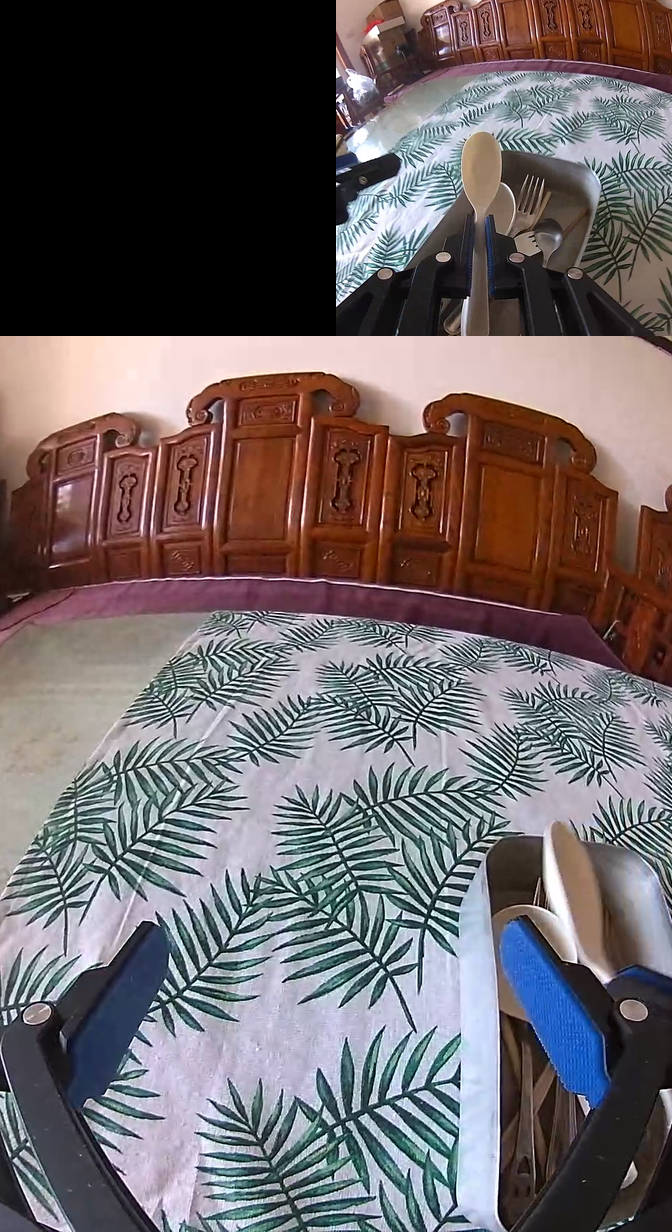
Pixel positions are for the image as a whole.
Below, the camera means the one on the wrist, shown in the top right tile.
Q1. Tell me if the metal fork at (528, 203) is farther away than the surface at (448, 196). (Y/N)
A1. N

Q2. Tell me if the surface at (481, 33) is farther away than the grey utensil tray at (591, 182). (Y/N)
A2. Y

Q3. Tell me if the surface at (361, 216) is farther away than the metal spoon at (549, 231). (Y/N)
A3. Y

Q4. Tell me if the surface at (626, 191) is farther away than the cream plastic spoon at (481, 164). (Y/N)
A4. Y

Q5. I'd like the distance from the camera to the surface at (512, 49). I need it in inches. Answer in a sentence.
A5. Measured from the camera, the surface at (512, 49) is 43.3 in away.

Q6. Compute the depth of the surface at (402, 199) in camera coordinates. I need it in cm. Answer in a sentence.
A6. The surface at (402, 199) appears at a camera distance of 25.8 cm.

